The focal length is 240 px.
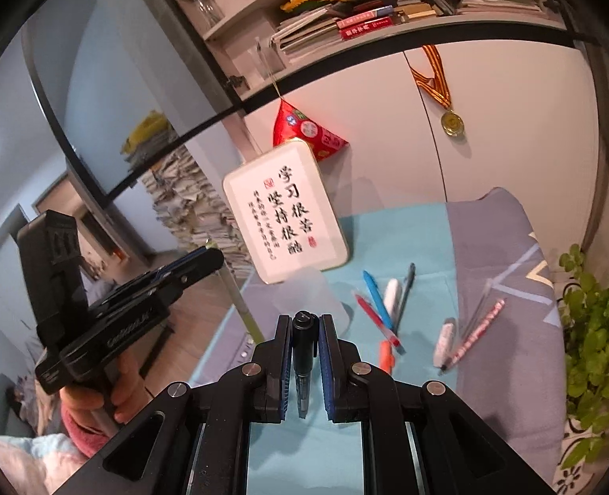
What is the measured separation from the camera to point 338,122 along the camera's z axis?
59.0 centimetres

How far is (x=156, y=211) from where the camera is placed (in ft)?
4.773

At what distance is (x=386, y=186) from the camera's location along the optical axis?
67.4 cm

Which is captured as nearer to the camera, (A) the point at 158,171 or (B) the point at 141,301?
(B) the point at 141,301

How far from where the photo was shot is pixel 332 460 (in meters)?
0.198

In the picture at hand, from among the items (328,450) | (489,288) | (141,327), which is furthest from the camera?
(489,288)

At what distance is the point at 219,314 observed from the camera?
1.388 metres

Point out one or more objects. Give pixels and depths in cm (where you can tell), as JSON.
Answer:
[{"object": "translucent cup", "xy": [306, 293]}, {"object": "black pen", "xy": [304, 357], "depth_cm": 11.7}]

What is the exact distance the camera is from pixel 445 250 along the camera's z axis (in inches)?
13.84

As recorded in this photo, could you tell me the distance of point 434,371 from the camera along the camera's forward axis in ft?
0.759

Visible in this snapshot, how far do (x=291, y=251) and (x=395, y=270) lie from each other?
0.194m

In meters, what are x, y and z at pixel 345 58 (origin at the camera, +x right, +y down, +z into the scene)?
(0.100, -0.471, 0.468)

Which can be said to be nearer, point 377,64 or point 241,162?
point 377,64

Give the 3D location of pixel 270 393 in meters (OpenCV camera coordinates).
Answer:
(-0.011, 0.047, 0.068)

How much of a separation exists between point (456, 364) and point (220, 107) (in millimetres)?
829

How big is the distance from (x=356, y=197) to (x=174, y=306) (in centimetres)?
167.9

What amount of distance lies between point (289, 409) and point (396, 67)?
694mm

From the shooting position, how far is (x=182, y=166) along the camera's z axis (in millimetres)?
1007
